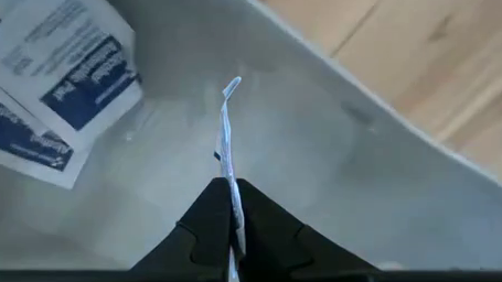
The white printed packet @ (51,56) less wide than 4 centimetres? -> No.
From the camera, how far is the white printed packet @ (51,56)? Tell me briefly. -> Somewhere near 12.7 centimetres.
